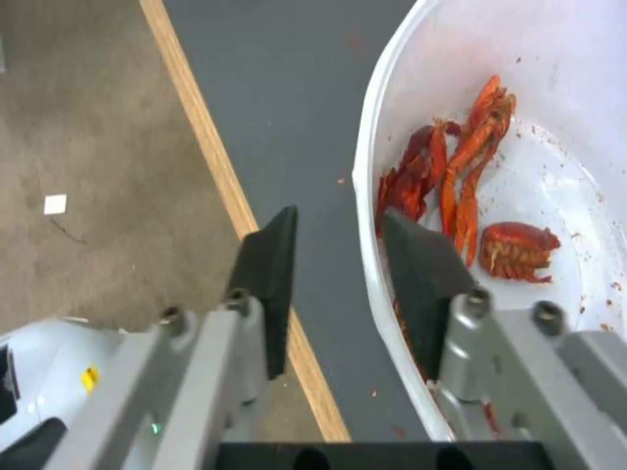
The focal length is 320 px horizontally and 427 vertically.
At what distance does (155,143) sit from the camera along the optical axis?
106.9 centimetres

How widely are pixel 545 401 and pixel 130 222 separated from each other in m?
1.15

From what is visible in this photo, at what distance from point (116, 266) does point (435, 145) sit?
3.423 ft

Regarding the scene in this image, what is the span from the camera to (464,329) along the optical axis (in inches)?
3.07

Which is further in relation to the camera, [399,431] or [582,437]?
[399,431]

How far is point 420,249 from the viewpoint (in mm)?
99

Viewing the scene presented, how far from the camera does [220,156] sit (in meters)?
0.24

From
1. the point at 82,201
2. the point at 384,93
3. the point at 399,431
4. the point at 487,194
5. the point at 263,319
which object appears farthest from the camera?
the point at 82,201

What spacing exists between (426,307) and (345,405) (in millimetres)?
136

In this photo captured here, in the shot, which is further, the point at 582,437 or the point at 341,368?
the point at 341,368

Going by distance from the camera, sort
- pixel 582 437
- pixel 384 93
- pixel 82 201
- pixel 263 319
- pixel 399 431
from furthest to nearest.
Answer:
pixel 82 201, pixel 399 431, pixel 384 93, pixel 263 319, pixel 582 437

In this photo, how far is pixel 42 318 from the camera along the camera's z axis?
0.94 m

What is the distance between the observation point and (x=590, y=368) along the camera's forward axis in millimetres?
68

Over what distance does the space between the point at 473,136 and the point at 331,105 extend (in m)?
0.10

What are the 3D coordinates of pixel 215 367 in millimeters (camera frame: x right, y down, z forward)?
(-20, 21, 64)

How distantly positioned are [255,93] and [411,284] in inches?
7.67

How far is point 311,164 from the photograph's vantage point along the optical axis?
239 millimetres

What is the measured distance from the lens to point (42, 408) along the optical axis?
634 mm

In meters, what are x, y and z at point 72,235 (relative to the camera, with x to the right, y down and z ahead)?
(-0.766, 0.011, 0.993)

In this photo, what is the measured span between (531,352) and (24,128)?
1451mm

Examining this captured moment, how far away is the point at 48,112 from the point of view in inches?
42.28

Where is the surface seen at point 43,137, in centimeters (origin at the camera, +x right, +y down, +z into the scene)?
(-90.9, -23.7, 105.5)
